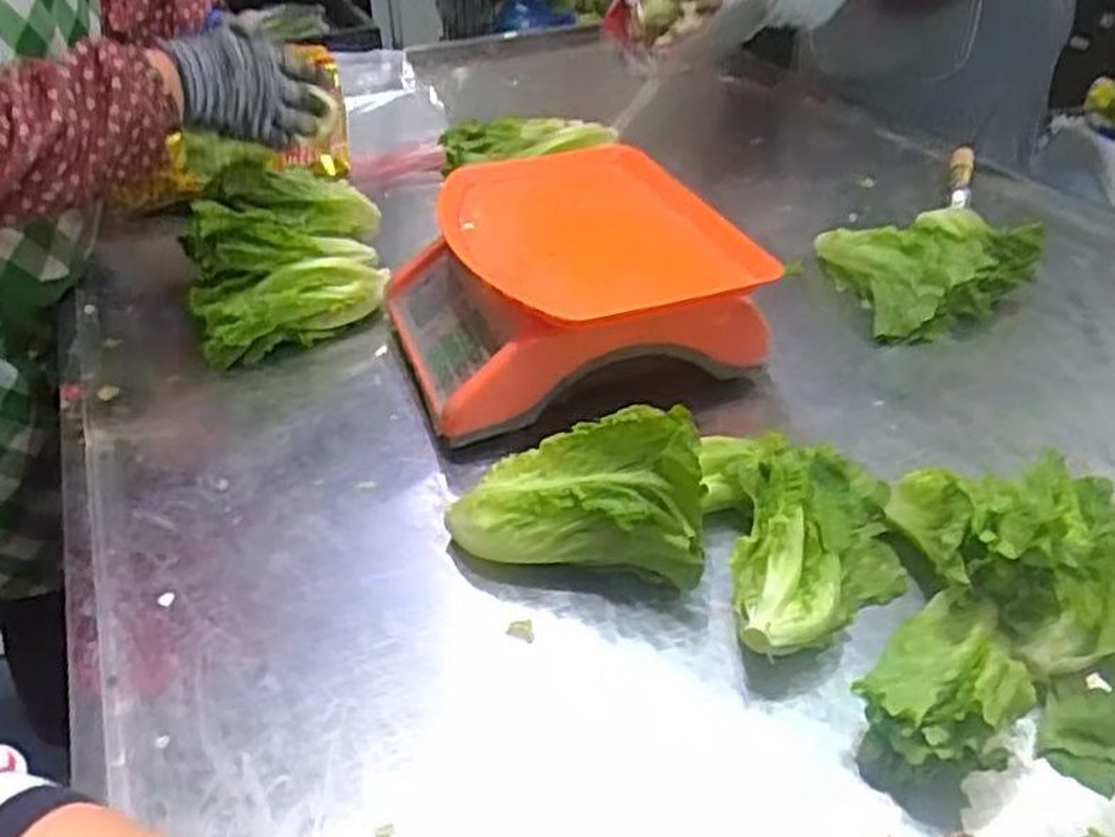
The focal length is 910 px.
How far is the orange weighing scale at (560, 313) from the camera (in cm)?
81.7
